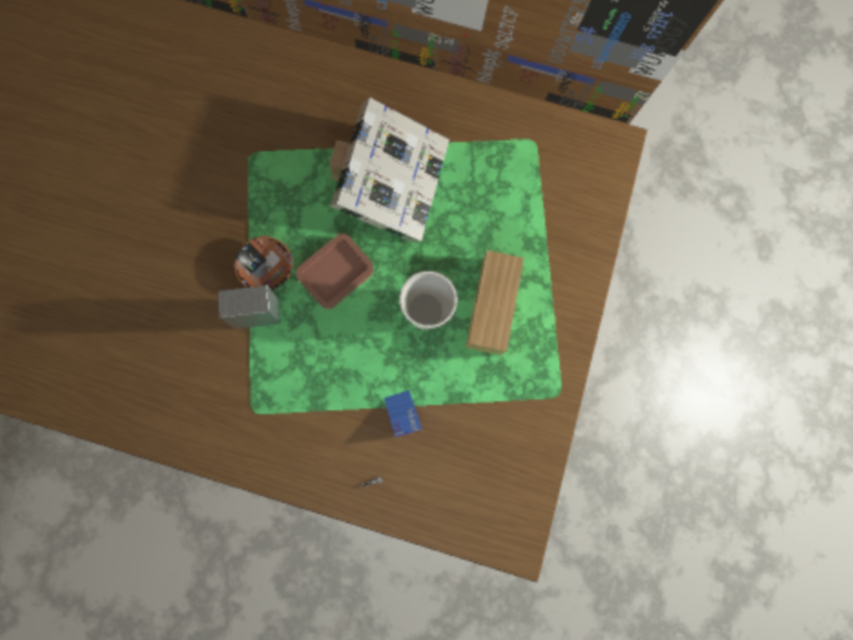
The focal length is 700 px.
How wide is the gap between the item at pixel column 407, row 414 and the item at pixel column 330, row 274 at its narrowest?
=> 16.0 cm
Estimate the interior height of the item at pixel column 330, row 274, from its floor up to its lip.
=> 1.1 cm
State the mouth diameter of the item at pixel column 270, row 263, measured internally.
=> 8.4 cm
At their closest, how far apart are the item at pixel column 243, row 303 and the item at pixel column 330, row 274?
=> 4.3 cm
